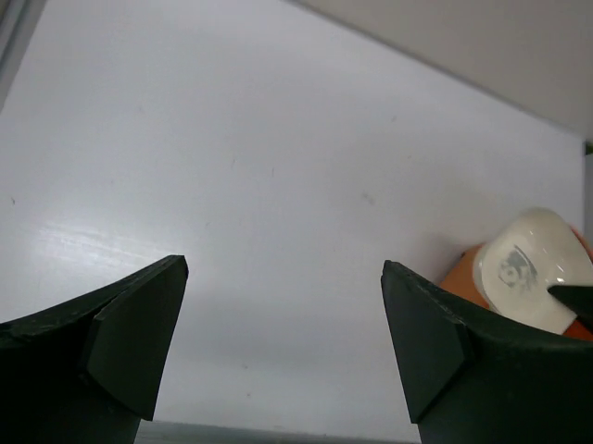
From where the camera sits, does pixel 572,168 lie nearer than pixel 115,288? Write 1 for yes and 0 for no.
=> 0
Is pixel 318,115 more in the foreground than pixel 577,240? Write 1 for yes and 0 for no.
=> 0
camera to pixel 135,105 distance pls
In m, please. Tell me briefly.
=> Looks like 0.526 m.
